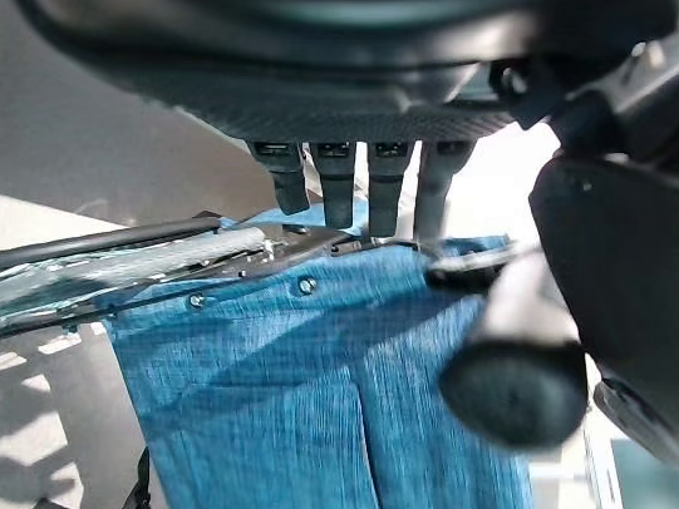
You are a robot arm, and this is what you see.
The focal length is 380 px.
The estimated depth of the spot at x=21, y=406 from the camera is 609 millimeters.
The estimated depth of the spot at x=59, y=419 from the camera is 647 millimeters.
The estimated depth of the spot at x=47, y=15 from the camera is 52 millimeters.
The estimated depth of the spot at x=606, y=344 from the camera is 71 millimeters.
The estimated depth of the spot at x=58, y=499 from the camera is 623 millimeters.
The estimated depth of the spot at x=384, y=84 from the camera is 59 millimeters.
